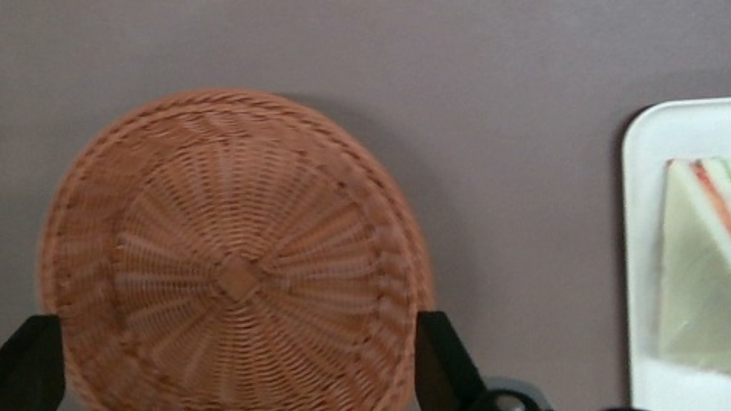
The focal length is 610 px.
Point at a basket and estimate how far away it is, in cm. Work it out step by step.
Location: (236, 271)
Endpoints: (41, 287), (430, 287)
Size in the image = 430 - 41 = 389 px
True size ≈ 28.7 cm
Depth = focal length · true size / size in the image = 610 · 28.7 / 389 = 45.0 cm
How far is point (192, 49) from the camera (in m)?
0.476
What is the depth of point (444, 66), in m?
0.445
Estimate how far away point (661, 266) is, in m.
0.429
